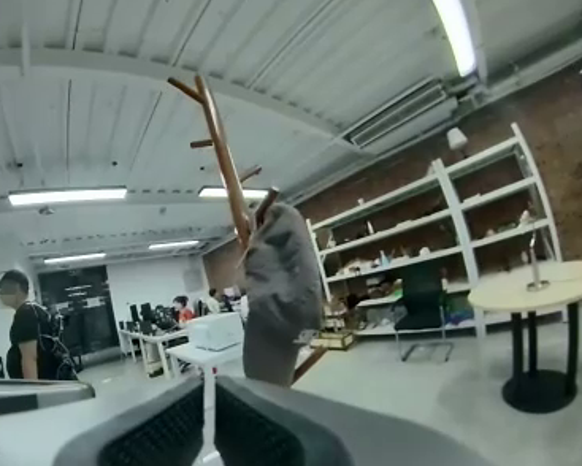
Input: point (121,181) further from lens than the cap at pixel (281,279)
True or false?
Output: true
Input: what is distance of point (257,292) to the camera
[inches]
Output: 12.4
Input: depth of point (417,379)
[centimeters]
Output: 193.0
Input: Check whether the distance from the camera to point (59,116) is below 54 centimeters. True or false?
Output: false
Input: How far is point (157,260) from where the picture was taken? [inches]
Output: 165.7
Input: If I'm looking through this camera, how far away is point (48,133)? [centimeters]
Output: 126.3
